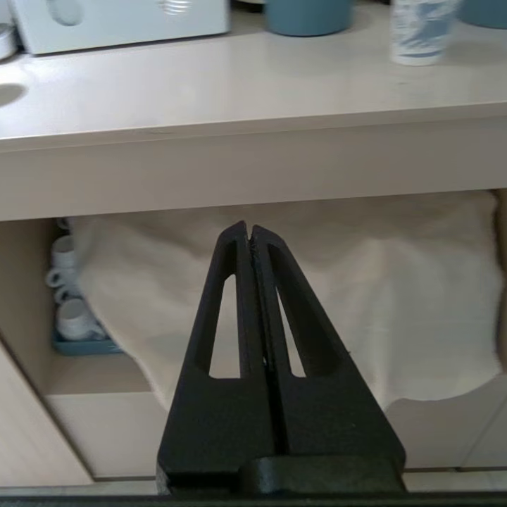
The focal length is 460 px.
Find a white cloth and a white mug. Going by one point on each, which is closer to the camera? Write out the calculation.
White cloth: at (395, 254), depth ≈ 69.9 cm
White mug: at (79, 328), depth ≈ 82.3 cm
Depths: 69.9 < 82.3
Answer: white cloth
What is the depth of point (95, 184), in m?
0.493
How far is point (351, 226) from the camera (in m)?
0.719
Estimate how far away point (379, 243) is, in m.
0.697
